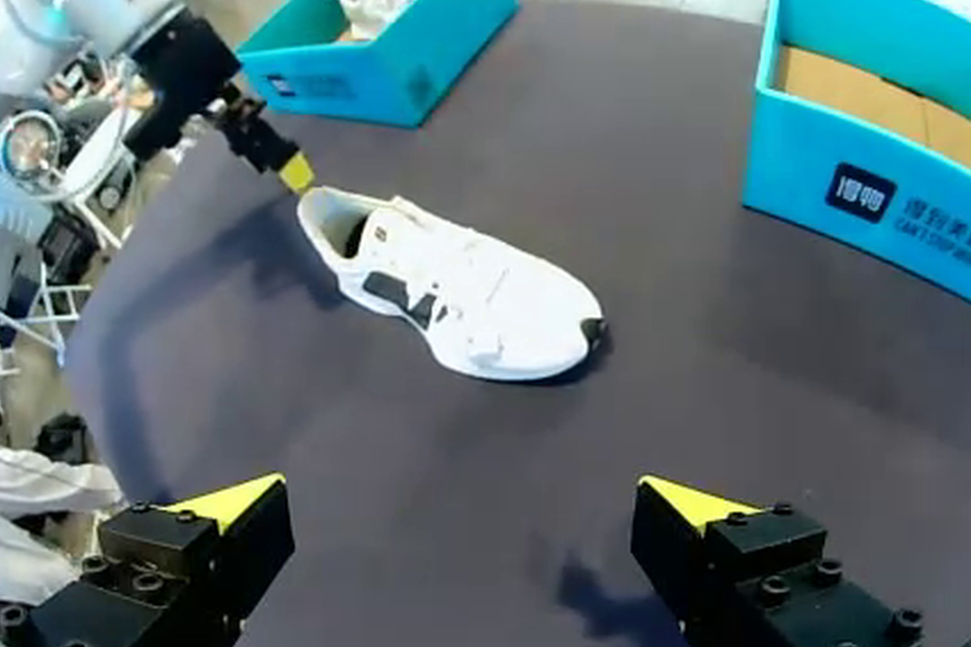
A gripper closing on the shoe at (467, 286) needs an opening of about 10 cm.
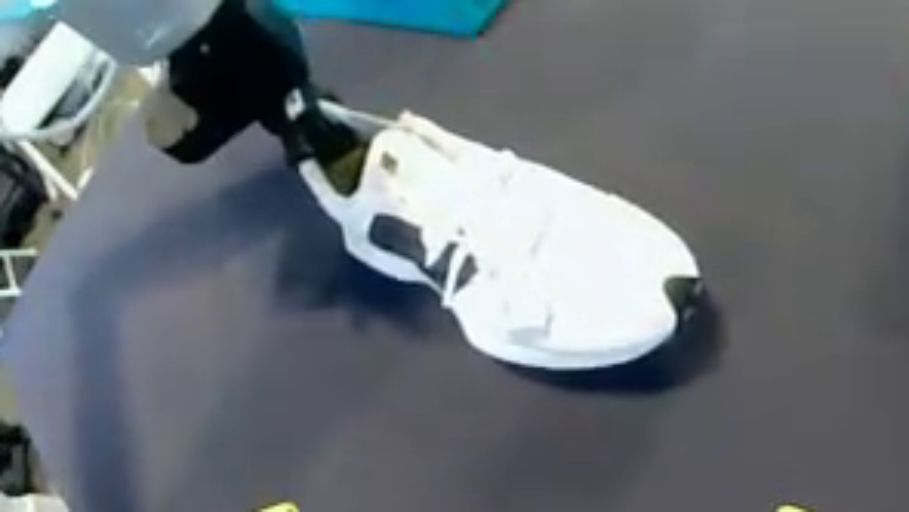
A gripper closing on the sneaker at (509, 245) needs an opening of about 11 cm.
